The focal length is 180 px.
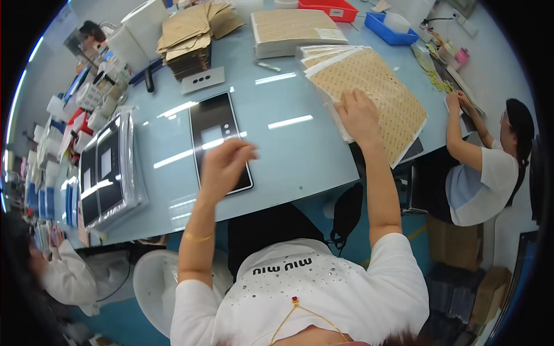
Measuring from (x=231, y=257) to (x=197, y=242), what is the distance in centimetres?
31.2

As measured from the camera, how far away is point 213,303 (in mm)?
242

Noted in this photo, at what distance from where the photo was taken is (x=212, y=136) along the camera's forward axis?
42.5 cm

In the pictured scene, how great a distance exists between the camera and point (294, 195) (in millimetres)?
390

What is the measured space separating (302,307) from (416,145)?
0.576 m

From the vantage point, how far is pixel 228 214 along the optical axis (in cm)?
37.7

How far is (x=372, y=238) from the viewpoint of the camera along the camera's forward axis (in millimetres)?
344

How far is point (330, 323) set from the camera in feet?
0.484

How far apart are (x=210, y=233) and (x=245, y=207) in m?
0.100

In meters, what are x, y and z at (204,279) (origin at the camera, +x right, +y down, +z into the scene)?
(-0.142, 0.204, 0.304)

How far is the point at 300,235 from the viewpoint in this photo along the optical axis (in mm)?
603

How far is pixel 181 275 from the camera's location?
0.293 meters

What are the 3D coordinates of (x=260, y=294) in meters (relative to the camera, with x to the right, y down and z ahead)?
(-0.019, 0.170, 0.224)

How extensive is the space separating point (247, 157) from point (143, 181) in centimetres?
33.6

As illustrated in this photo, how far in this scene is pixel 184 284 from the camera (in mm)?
256

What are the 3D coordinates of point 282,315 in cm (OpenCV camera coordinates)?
(1.2, 17.5, 17.9)
